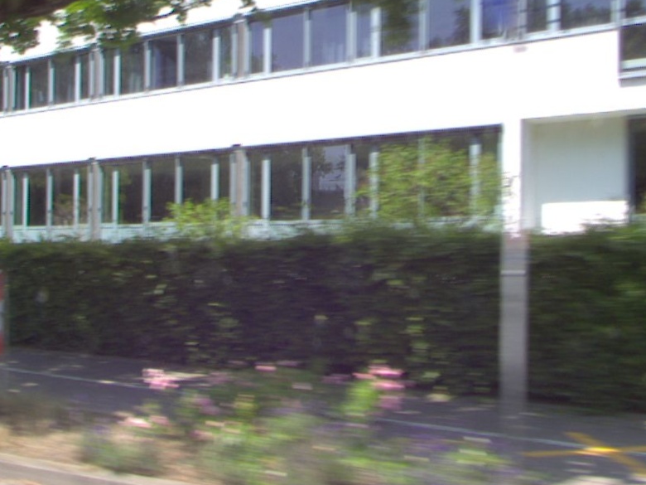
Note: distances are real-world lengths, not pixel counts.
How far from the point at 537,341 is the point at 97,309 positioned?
239 inches

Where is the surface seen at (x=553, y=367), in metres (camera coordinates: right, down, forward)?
(2.22, 1.16, 7.92)

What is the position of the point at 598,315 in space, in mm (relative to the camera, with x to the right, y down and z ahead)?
(2512, 642, 7536)

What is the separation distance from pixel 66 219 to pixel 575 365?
50.6 feet

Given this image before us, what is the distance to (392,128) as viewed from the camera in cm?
1778

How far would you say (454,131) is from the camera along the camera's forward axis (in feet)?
55.6

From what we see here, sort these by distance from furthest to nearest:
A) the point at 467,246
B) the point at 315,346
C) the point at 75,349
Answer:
the point at 75,349 → the point at 315,346 → the point at 467,246

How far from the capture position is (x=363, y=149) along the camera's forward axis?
22.0 meters

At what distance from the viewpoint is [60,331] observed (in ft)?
38.6

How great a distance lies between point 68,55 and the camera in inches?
358

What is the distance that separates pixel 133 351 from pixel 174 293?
4.28 ft

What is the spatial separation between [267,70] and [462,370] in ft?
42.2

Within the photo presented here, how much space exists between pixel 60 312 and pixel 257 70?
10.1m

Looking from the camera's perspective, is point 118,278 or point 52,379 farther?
point 118,278

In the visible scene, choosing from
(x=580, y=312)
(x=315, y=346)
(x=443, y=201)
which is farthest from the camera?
(x=443, y=201)

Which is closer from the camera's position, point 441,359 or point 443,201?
point 441,359

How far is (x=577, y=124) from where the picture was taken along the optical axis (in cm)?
1648

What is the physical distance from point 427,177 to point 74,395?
25.1 feet

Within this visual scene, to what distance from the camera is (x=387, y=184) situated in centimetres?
1572

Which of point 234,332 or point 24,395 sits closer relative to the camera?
point 24,395

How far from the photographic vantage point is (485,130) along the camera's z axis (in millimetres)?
16667

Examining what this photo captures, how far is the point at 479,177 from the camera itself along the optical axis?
14.5 m

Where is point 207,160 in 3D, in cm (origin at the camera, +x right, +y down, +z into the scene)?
(-332, -226, 2316)
